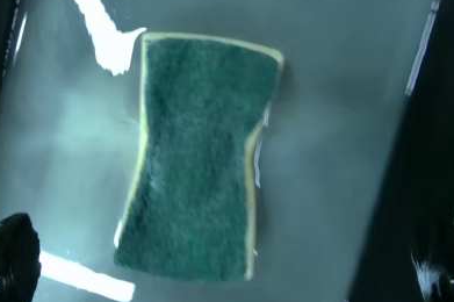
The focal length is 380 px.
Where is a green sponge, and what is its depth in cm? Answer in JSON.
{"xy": [210, 76], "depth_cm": 13.1}
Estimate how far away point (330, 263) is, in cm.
16.7
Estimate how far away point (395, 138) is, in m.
0.16
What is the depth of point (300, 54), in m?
0.16
